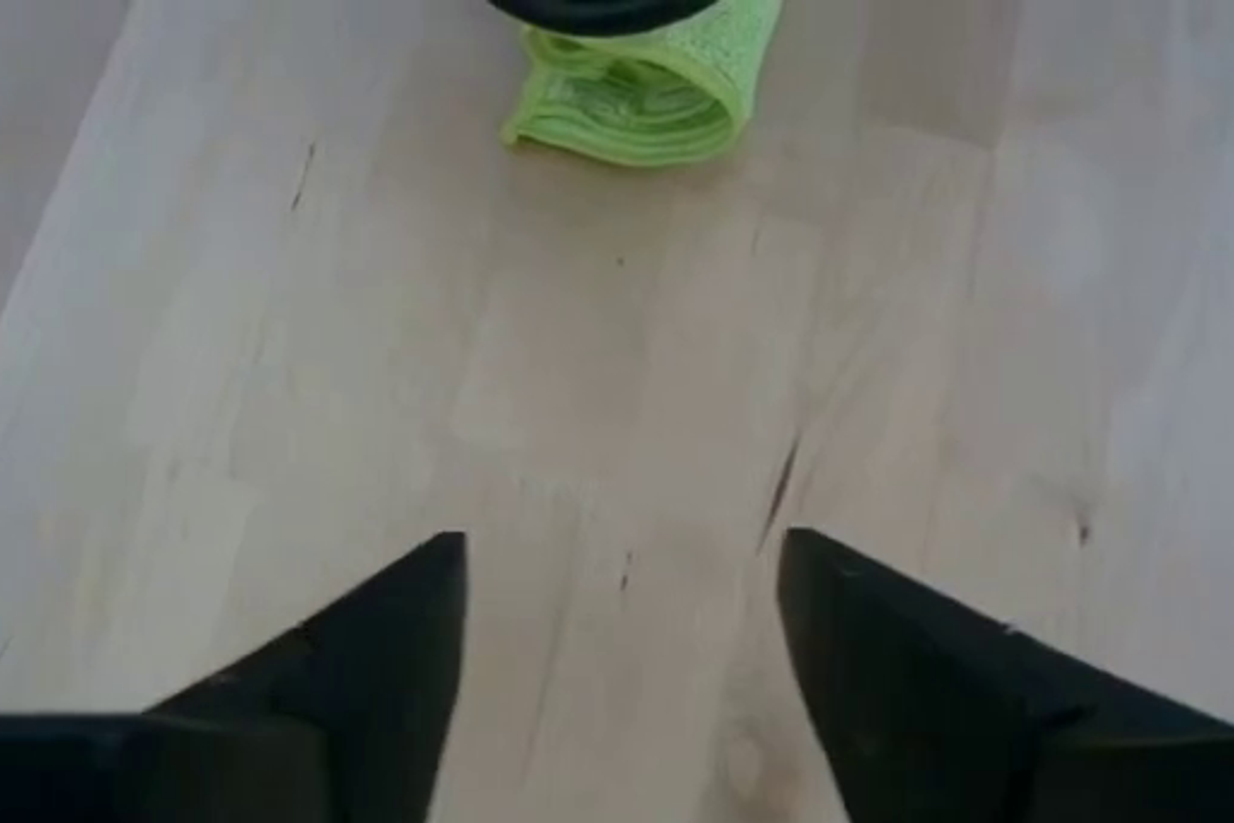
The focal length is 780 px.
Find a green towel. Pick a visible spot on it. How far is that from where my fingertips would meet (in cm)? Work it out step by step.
Where the fingertips would meet: pixel (615, 578), depth ≈ 11.0 cm
Green towel: pixel (641, 99), depth ≈ 22.6 cm
Forward = object depth - fingertip depth = 22.6 - 11.0 = 11.6 cm
Right of the fingertips ≈ 1.8 cm
Down from the fingertips ≈ -11.9 cm
Total distance = sqrt(forward^2 + right^2 + down^2) = sqrt(11.6^2 + 1.8^2 + (-11.9)^2) = 16.7 cm
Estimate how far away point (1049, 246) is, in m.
0.237
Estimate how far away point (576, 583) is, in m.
0.211
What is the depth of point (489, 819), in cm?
19.8
